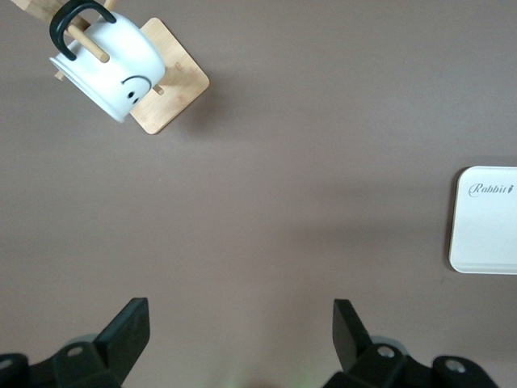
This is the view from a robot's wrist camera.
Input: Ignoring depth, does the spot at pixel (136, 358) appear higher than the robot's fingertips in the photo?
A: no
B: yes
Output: A
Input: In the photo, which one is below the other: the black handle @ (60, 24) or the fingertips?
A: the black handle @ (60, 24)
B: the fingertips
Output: B
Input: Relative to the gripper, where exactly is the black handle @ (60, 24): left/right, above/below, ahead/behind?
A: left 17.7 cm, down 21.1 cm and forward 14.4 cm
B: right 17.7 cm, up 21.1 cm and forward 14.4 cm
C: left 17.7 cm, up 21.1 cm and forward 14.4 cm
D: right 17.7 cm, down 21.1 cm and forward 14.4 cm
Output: C
